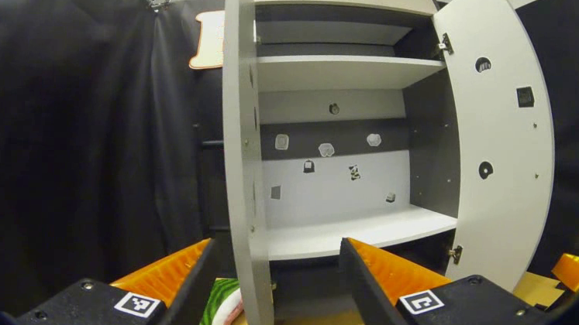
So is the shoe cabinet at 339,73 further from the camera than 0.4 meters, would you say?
no

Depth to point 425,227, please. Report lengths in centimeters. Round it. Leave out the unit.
13

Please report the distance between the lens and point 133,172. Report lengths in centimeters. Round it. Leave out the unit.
19

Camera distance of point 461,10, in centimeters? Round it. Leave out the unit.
8

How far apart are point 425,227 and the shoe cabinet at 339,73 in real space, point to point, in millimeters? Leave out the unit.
120

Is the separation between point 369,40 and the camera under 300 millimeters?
yes

